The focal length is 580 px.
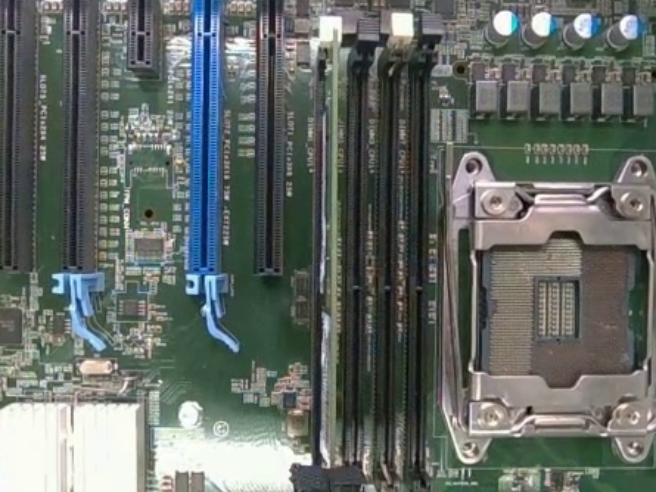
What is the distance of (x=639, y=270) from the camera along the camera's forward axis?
0.20 metres

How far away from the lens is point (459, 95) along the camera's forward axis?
19.7 cm

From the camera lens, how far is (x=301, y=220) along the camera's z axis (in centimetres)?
19.2

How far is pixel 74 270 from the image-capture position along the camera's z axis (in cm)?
17.9

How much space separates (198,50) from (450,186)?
9.2cm

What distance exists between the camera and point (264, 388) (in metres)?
0.19

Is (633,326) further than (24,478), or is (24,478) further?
(633,326)

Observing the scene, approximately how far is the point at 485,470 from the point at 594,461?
0.04 m

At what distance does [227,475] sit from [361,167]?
0.11 m

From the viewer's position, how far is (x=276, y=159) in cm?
19.0

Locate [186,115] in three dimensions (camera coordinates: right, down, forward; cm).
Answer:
(-4.7, -4.3, 19.0)

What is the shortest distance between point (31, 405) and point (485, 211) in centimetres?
16.0

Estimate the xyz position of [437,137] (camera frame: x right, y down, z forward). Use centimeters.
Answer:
(3.6, -3.6, 19.6)

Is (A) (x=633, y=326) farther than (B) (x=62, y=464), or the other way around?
(A) (x=633, y=326)

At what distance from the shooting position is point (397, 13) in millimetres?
178

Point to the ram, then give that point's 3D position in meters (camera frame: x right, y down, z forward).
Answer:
[329, 248], at (0.000, 0.001, 0.186)

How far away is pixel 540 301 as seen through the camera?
194 mm
